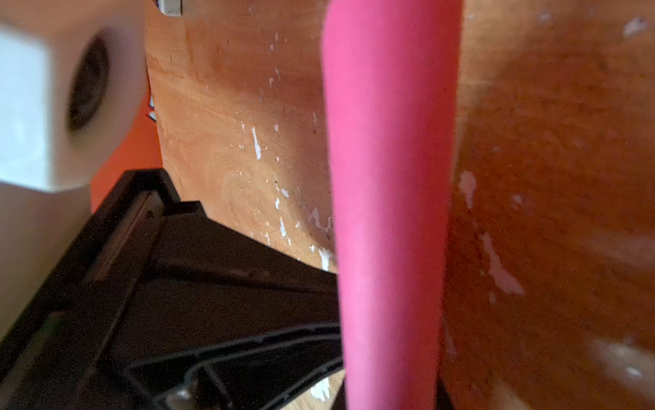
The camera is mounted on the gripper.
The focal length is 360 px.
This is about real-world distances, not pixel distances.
Measured point to point, the spot at pixel (x=585, y=4) and the spot at pixel (x=270, y=387) are 14 centimetres apart.
Ranking the spot at pixel (x=270, y=387) and the spot at pixel (x=482, y=286) by depth, the farther comes out as the spot at pixel (x=270, y=387).
In this image, the depth of the spot at pixel (x=585, y=4) is roughly 6 centimetres.
By my estimate, the spot at pixel (x=0, y=385) is 10 centimetres from the camera.
Of the spot at pixel (x=595, y=255) and the spot at pixel (x=138, y=337), the camera is closer to the spot at pixel (x=595, y=255).
Measured in 3D, the distance from the spot at pixel (x=595, y=255) to the spot at pixel (x=138, y=337) is 11 centimetres.
The spot at pixel (x=512, y=388) lies at roughly 9 centimetres from the camera.
Straight-line distance, the spot at pixel (x=0, y=385) to the spot at pixel (x=512, y=388): 12 centimetres.
